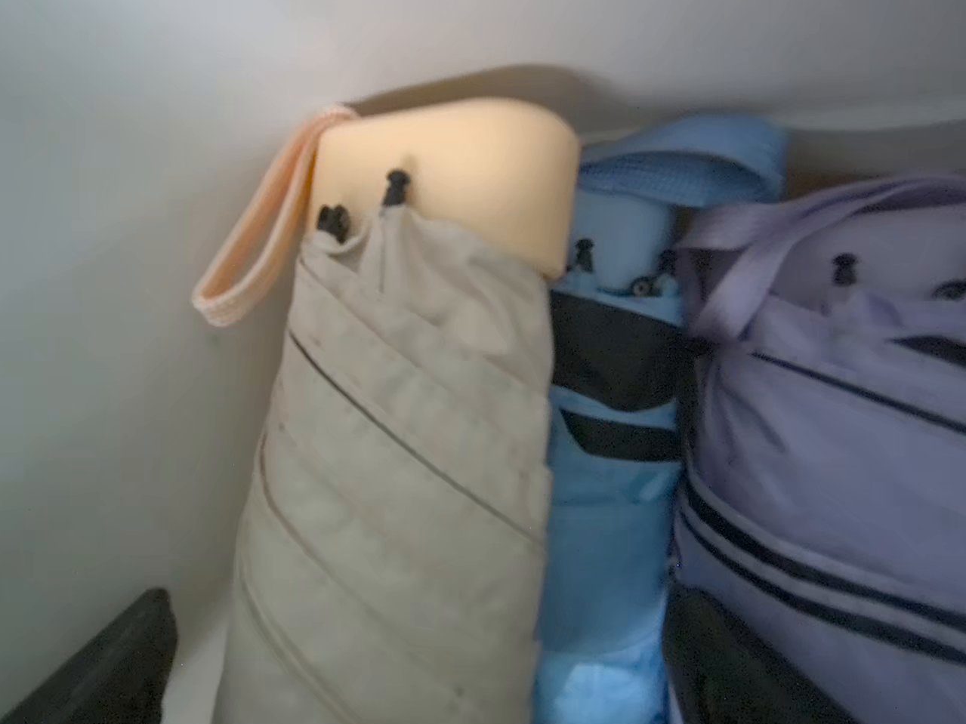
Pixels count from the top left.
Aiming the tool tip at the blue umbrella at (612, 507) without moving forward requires 4 centimeters right and 1 centimeter up.
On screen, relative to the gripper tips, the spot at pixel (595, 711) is lower.
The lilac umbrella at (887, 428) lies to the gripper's right.
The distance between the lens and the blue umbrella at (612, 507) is 10 centimeters.
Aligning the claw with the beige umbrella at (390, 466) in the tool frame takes 1 centimeter left and 4 centimeters up.
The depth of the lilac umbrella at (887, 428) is 8 centimeters.
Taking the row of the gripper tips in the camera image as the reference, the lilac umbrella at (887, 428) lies above it.
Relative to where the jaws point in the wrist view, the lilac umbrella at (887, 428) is 4 centimeters up.
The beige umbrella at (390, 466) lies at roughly 7 centimeters from the camera.
